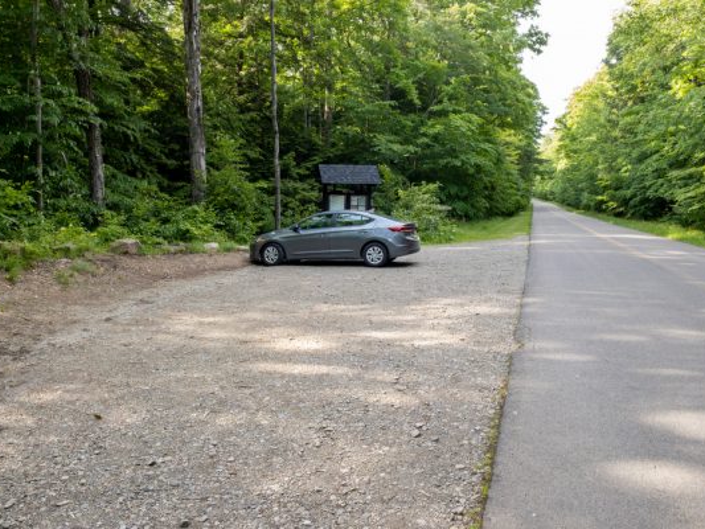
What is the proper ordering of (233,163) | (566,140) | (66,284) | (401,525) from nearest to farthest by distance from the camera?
(401,525) → (66,284) → (233,163) → (566,140)

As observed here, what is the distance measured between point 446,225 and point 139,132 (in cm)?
1378

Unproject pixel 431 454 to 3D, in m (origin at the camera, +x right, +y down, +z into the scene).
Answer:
(0.52, 1.25, 3.54)

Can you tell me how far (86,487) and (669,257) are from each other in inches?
619

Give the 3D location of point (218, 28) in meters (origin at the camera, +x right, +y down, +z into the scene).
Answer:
(-6.99, -12.36, 28.25)

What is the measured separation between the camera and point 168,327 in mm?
7294

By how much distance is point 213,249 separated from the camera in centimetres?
1617

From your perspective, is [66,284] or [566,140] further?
[566,140]

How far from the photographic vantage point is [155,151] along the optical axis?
2225 cm

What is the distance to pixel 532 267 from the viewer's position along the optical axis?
526 inches

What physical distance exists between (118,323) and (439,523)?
608 cm

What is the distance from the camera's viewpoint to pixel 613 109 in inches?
1760

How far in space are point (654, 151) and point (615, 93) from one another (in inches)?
512

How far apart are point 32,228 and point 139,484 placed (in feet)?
37.9

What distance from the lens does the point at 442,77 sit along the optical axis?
101ft

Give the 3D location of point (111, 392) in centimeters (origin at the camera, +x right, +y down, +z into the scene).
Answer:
(-213, 113, 478)

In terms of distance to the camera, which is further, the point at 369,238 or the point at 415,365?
the point at 369,238

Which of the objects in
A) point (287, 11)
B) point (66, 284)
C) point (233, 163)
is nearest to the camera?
point (66, 284)

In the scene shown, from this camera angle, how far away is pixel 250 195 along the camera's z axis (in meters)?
21.0

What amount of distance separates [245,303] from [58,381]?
158 inches

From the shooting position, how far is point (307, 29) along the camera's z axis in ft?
94.7

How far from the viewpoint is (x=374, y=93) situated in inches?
1241

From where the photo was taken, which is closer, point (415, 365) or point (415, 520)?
point (415, 520)
